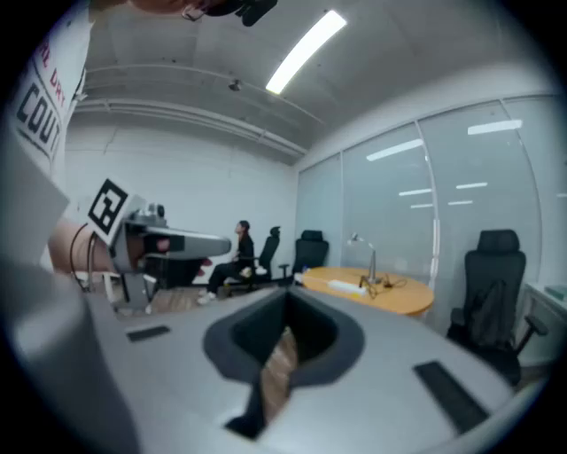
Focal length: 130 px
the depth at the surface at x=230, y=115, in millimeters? Roughly 2122 mm.
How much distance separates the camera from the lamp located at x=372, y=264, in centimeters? Estimated at 90.4 cm.
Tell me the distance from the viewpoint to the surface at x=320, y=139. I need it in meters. Looks like 2.296 m.
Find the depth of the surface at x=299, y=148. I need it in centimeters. Depth: 250.0 cm.
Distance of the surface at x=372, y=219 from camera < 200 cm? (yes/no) Yes.
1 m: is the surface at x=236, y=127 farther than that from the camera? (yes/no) Yes.
